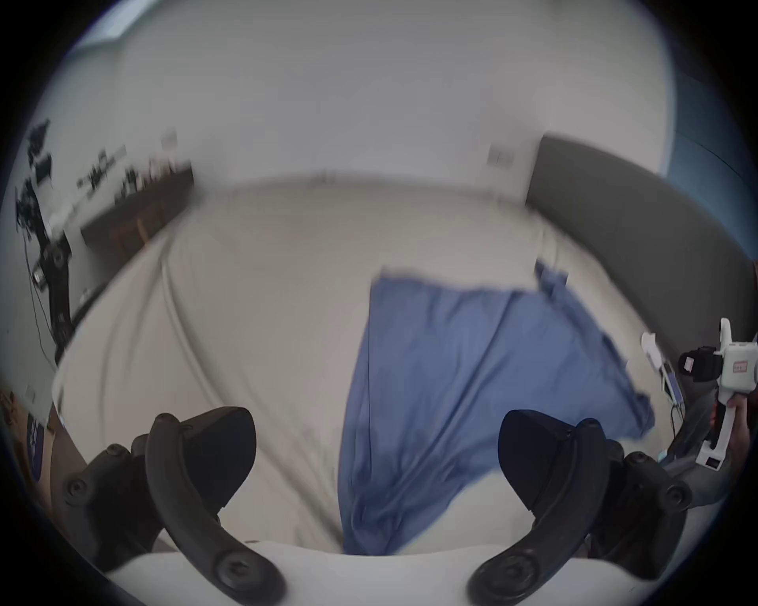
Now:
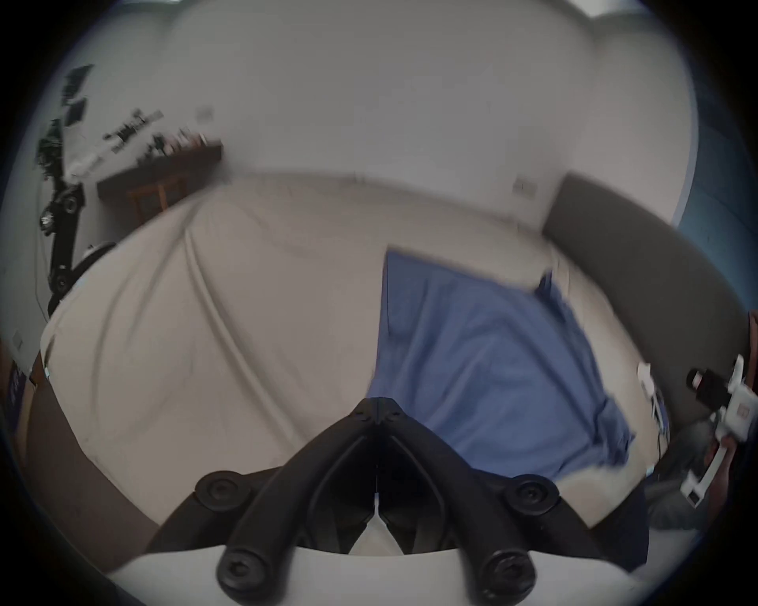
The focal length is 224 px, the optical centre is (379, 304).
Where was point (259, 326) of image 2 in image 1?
[228, 353]
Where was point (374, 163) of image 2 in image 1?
[341, 160]
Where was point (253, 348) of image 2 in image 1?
[223, 374]
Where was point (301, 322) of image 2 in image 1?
[264, 343]
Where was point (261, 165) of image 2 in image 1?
[232, 183]
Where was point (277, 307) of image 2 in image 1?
[243, 331]
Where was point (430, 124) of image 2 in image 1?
[391, 111]
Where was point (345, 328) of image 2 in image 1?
[304, 344]
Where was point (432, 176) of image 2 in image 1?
[401, 163]
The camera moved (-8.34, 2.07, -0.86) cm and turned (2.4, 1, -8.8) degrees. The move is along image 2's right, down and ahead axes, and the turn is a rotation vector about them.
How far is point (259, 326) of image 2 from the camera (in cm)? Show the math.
Match in image 1: (228, 353)
Lens distortion: too large to triangulate
Estimated depth ≈ 31.9 cm
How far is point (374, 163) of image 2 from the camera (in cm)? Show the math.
Match in image 1: (341, 160)
Lens distortion: too large to triangulate
Estimated depth ≈ 112.4 cm
